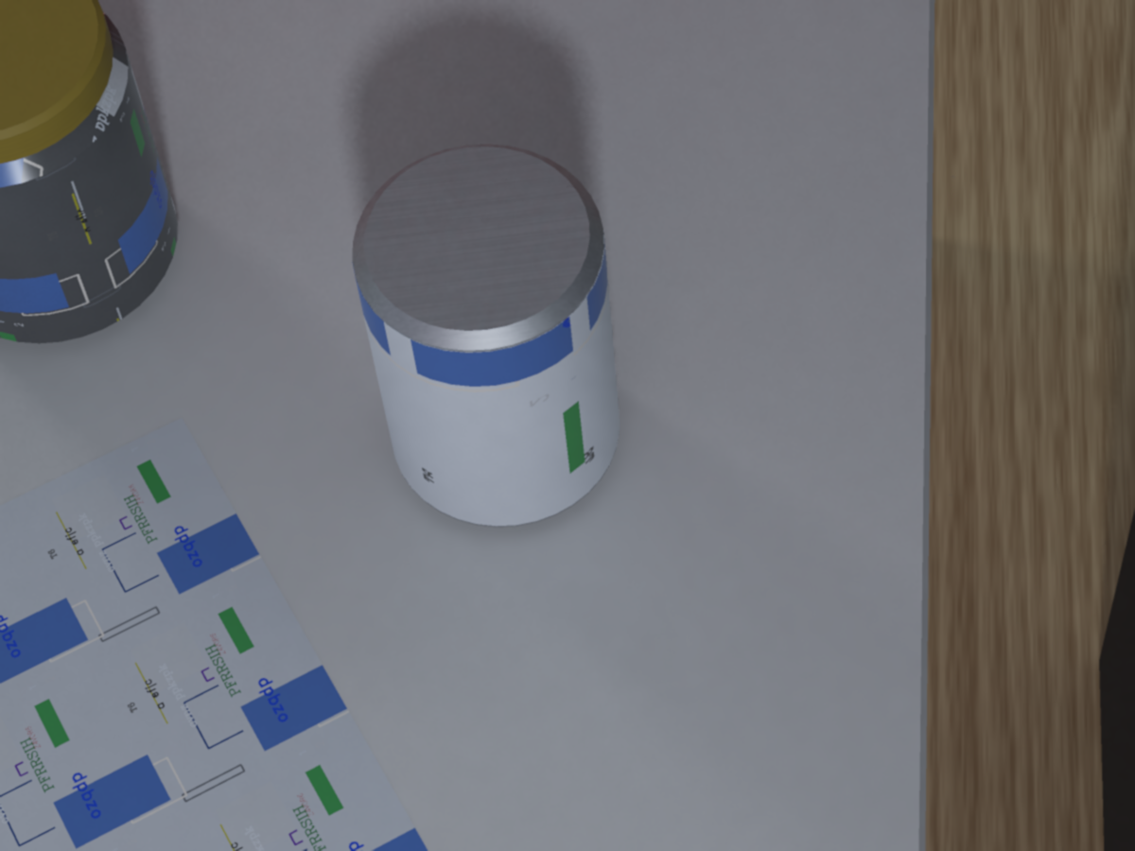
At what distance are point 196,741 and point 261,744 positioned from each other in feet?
0.067

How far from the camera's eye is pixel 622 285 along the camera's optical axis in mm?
910

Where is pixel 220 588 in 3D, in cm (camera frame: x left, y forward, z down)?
(11.0, 85.8, 5.2)

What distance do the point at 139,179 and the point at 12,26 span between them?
0.066 m

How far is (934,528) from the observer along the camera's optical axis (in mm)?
1636

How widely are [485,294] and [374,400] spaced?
0.125 m

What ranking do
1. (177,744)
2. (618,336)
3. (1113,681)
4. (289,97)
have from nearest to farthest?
(177,744), (618,336), (289,97), (1113,681)

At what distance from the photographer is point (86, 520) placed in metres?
0.874

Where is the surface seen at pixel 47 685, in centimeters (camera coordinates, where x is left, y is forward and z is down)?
(16.2, 84.3, 8.1)

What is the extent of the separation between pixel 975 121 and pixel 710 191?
0.903 m

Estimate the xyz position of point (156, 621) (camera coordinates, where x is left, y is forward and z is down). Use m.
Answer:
(0.129, 0.853, 0.062)

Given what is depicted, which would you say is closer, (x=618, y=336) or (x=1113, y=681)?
(x=618, y=336)

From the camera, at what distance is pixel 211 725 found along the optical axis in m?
0.833

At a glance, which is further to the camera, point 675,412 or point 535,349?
point 675,412

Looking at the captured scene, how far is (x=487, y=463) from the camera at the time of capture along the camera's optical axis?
826 millimetres

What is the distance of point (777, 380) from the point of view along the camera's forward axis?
2.909 ft

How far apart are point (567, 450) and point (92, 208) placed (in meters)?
0.171

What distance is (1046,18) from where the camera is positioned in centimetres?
183.8

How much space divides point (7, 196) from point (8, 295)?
54 mm

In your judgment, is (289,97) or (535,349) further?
(289,97)

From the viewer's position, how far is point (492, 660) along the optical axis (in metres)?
0.839

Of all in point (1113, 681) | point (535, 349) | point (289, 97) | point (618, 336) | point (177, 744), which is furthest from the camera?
point (1113, 681)

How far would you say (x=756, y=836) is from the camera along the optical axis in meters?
0.803
